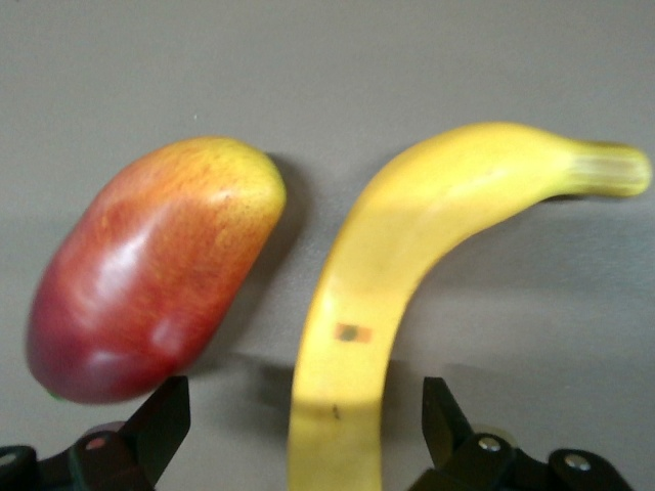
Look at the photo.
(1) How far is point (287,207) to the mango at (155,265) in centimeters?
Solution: I'd say 6.4cm.
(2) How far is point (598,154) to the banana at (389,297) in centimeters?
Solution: I'd say 8.2cm.
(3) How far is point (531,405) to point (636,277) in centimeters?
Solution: I'd say 6.2cm.
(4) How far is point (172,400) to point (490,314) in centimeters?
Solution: I'd say 12.3cm.
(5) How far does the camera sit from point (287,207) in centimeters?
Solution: It's 17.4cm away.
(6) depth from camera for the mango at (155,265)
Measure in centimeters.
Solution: Roughly 12.8cm.
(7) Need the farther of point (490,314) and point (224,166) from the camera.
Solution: Point (490,314), it's more distant.
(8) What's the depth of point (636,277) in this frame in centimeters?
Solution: The camera is 14.7cm from point (636,277).
